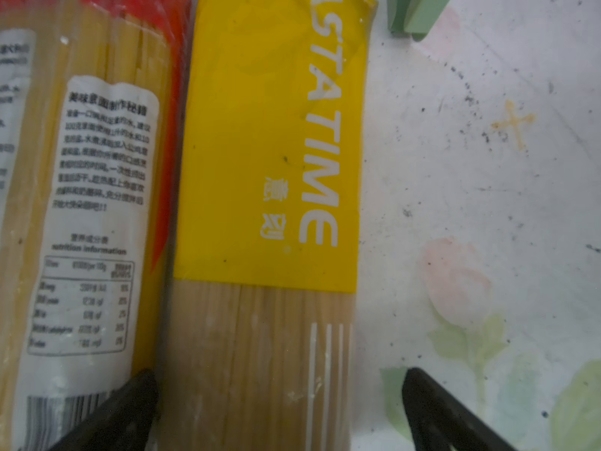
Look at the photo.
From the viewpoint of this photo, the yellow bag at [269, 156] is 3.8 in away.
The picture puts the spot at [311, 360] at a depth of 3.5 in.
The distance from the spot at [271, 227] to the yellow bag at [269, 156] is 1.0 in.
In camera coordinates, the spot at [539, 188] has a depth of 5.9 in.
